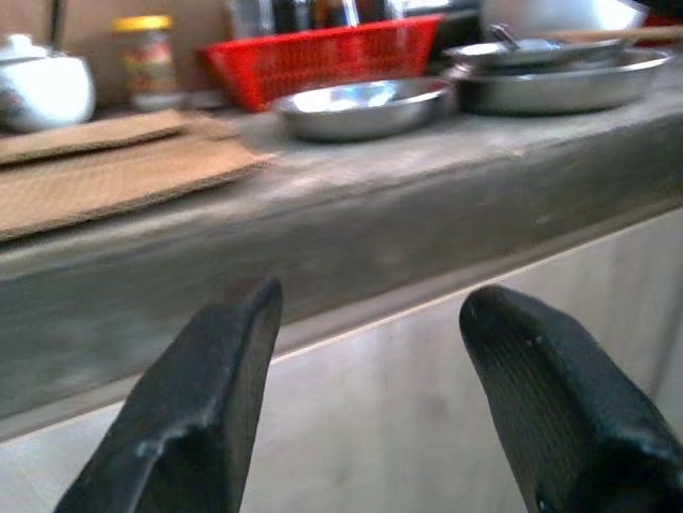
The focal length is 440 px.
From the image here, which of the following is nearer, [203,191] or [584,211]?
[203,191]

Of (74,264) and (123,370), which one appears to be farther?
(123,370)

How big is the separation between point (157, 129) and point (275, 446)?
0.30 meters

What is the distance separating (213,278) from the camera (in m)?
0.23

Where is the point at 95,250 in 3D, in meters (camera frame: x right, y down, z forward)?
(-0.119, -0.003, 0.211)

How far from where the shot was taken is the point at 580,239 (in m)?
0.34

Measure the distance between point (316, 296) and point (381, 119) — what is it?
15.0 cm

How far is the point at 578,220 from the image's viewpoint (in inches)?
13.10

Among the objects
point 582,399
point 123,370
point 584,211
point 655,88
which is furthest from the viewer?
point 655,88

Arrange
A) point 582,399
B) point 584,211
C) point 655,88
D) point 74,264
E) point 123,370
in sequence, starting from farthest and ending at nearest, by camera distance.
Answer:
point 655,88 > point 584,211 > point 123,370 > point 74,264 > point 582,399

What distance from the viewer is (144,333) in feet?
0.76

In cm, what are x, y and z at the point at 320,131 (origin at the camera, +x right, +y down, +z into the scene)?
(-1.7, -9.9, 34.7)

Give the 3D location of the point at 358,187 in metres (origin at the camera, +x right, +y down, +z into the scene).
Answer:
(0.010, -0.040, 0.254)

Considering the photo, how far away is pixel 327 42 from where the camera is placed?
0.53 metres

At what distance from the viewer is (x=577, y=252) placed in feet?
1.14

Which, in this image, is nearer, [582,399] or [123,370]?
[582,399]

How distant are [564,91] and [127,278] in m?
0.33

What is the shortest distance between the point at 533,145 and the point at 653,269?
0.21 m

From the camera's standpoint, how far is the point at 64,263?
0.674ft

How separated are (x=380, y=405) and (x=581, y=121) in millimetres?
263

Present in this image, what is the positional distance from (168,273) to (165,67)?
47.6 cm

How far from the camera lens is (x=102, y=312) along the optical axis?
0.22m

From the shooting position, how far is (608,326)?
1.346ft
